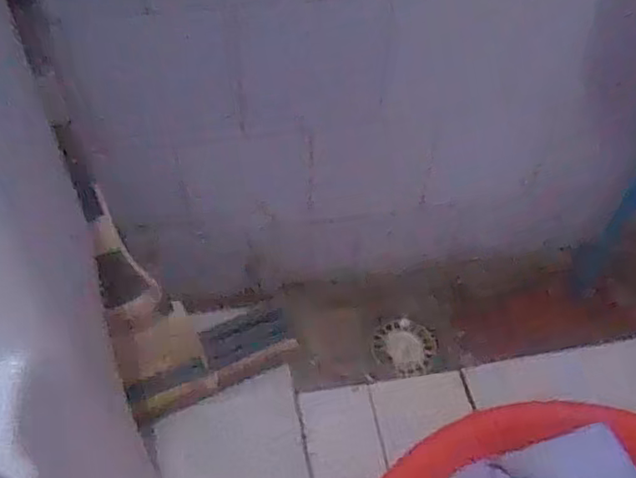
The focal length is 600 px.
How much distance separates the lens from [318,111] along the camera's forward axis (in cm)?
79.1

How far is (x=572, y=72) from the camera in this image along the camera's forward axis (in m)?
0.74

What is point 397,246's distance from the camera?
0.87 metres

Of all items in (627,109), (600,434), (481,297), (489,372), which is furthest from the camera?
(481,297)

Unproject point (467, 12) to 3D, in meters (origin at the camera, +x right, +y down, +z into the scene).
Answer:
(0.184, -0.278, 0.735)

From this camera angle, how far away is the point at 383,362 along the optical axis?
34.20 inches

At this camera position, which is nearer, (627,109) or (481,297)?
(627,109)

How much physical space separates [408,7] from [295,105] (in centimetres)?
18.5

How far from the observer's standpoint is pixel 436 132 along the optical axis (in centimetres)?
81.7

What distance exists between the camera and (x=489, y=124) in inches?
31.54

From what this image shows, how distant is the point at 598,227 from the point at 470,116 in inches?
9.60

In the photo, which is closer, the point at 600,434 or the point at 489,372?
the point at 600,434

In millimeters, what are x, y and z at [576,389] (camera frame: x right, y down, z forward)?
(358, 208, 829)

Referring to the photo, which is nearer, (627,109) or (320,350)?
(627,109)

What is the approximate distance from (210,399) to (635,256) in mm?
690

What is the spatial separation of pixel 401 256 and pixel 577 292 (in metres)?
0.28

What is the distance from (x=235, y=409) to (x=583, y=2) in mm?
658

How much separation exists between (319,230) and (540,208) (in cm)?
31.6

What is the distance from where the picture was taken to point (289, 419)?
0.79 m

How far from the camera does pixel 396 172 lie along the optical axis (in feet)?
2.74

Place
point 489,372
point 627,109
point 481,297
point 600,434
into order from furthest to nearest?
point 481,297 > point 489,372 > point 627,109 > point 600,434

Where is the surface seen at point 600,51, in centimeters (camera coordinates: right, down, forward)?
(33.7, -22.3, 71.3)

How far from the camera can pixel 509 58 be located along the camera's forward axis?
75.3 cm
